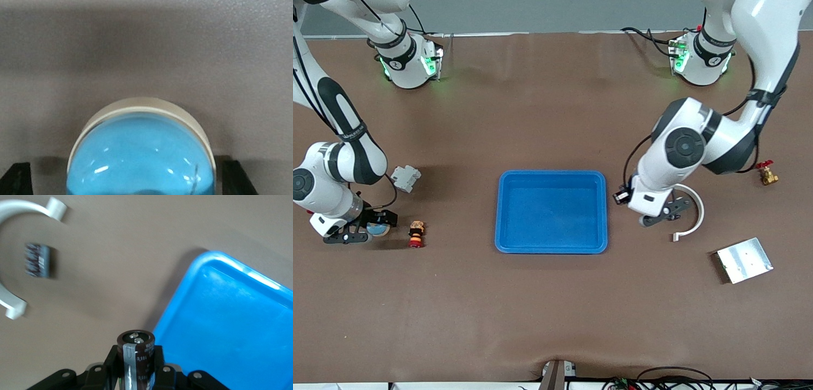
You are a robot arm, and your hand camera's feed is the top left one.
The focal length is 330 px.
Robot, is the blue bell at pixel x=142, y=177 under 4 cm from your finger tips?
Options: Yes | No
No
